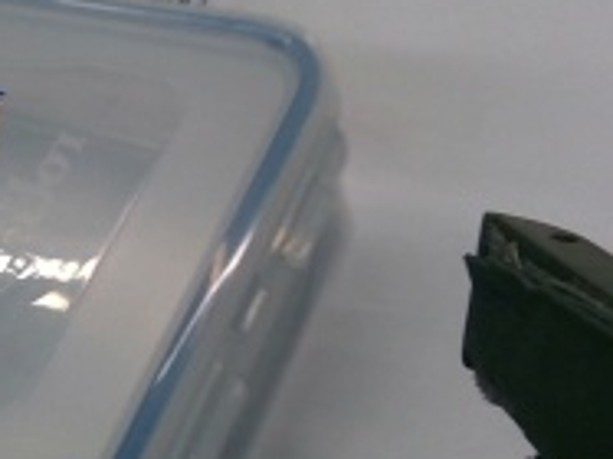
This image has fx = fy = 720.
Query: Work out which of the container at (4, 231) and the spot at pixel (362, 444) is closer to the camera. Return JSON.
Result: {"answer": "container at (4, 231)"}
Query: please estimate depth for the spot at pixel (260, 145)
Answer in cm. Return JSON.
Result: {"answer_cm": 14.6}
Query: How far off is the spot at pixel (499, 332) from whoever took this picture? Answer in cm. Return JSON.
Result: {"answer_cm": 9.8}
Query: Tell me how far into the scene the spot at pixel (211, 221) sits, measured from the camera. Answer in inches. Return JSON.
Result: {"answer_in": 5.5}
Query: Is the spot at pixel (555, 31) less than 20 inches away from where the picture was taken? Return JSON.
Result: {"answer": true}
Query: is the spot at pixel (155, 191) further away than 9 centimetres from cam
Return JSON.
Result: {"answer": true}
